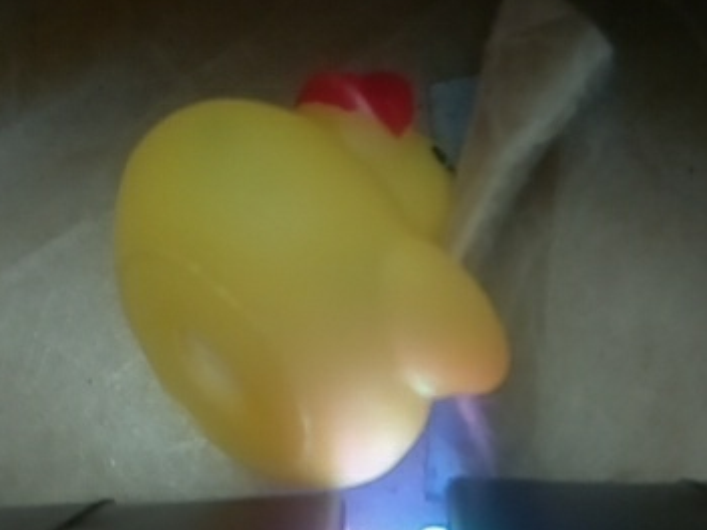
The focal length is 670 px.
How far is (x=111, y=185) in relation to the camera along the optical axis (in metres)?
0.071

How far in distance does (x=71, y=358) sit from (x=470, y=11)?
60 mm

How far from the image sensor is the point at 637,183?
2.98 inches

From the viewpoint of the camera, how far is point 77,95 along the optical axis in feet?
0.237

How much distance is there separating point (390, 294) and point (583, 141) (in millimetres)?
33

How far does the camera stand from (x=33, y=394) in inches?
2.54

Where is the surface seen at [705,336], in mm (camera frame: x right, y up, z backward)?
(39, -8, -71)

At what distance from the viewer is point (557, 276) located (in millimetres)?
72

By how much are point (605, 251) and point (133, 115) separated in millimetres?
54

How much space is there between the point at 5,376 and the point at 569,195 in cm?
6.3

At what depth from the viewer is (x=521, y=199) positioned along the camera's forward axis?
0.075 meters

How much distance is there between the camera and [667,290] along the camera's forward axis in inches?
2.85

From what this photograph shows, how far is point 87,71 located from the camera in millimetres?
72

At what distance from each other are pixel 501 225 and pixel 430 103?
0.016 m

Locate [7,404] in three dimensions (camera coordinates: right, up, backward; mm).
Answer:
(-34, -14, -64)

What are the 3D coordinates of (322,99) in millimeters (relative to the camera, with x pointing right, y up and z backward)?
(-4, 19, -76)

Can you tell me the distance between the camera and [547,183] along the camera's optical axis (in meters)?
0.075
